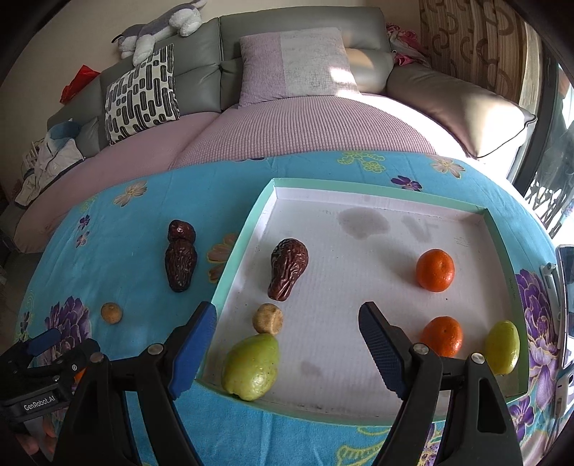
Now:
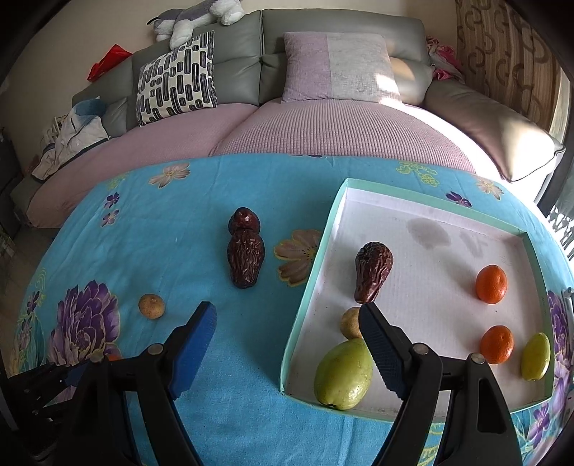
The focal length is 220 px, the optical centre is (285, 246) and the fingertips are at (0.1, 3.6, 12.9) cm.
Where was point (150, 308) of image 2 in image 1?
[109, 315]
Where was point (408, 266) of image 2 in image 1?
[333, 258]
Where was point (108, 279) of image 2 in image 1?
[82, 293]
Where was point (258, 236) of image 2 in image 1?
[189, 244]
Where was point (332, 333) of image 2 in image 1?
[247, 328]
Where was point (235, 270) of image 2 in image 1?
[170, 276]
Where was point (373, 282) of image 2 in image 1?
[283, 278]
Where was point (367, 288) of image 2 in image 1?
[275, 285]
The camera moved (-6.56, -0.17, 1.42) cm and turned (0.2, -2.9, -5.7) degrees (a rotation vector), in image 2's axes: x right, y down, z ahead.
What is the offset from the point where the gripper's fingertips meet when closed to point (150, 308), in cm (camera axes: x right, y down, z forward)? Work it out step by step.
In image 1: (109, 315)
Lens distortion: too large to triangulate
Depth: about 17.1 cm
Right of the camera: about -12.6 cm
Down from the camera: about 5.8 cm
Offset = (right, down, depth) - fingertips = (-12.6, 5.8, 17.1) - (0.1, 3.6, 12.9) = (-12.7, 2.2, 4.2) cm
Would the fingertips close on that exact spot? no
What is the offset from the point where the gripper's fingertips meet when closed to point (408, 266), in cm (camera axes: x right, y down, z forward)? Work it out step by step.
In image 1: (333, 258)
Lens distortion: too large to triangulate
Depth: about 19.3 cm
Right of the camera: about 12.1 cm
Down from the camera: about 1.9 cm
Offset = (right, down, depth) - fingertips = (12.1, 1.9, 19.3) - (0.1, 3.6, 12.9) = (12.0, -1.7, 6.4) cm
Would the fingertips close on that exact spot? no
